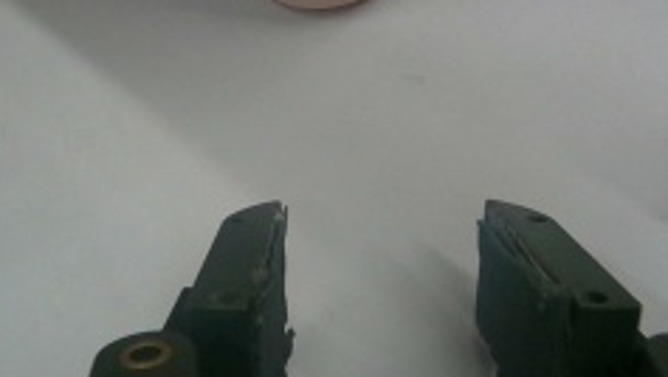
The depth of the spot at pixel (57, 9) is 17.6cm.
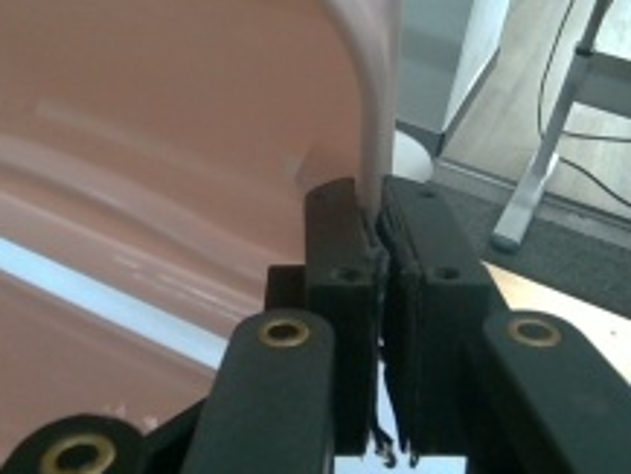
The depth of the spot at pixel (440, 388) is 8.1cm.
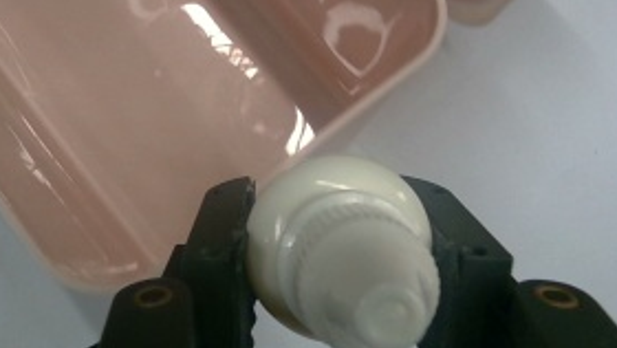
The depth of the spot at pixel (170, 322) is 6.5cm.
